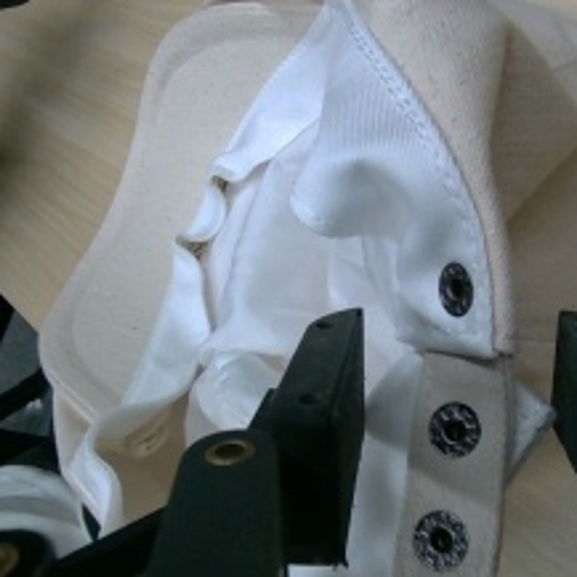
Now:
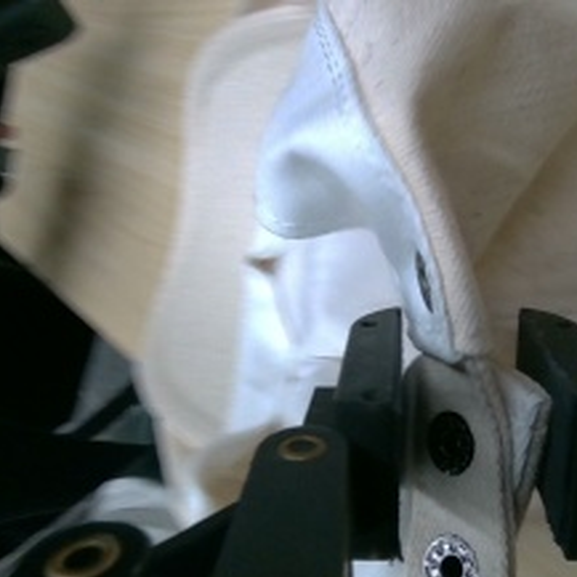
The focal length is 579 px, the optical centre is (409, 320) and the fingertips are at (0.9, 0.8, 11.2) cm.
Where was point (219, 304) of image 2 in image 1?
[142, 282]
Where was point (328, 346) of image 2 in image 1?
[245, 338]
